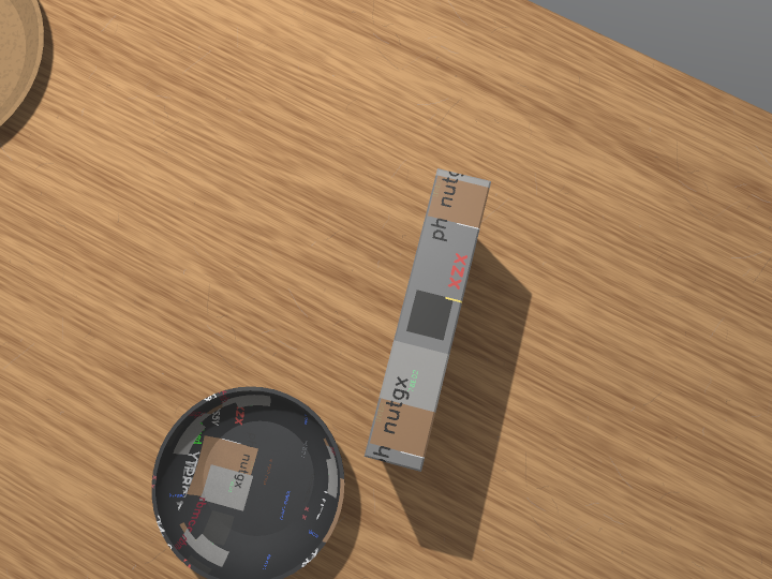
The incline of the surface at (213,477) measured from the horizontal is 0°.
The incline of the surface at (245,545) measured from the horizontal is 40°.
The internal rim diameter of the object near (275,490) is 9.0 cm.
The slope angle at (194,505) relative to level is 41°.
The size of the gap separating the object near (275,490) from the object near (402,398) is 1.5 cm.
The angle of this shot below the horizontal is 81°.
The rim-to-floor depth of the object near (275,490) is 2.5 cm.
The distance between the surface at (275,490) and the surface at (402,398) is 11.7 cm.
